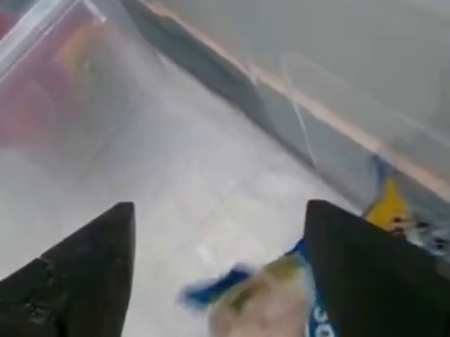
In the wrist camera view, aligning the jaws with the blue packet at (286, 314) takes a move of 3.8cm right and 8.2cm down.
Along the tool axis, the blue packet at (286, 314) sits beyond the tool tip by 6.0cm.
